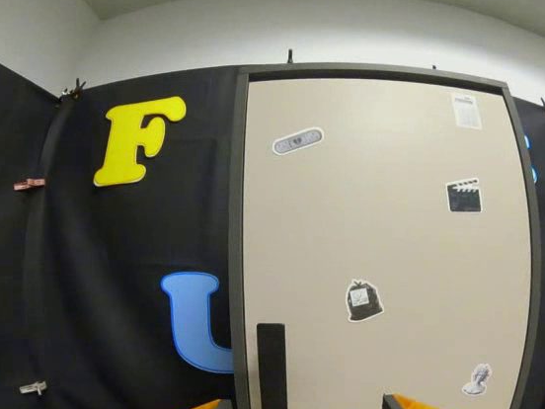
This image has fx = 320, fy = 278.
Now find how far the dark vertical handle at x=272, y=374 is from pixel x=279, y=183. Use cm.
about 26.8cm
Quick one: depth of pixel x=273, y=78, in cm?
about 42.1cm
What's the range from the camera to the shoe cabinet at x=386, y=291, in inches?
about 13.4in
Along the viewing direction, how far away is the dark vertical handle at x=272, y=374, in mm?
about 340mm
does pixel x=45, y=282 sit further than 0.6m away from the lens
yep
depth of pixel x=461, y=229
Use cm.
about 34.1cm
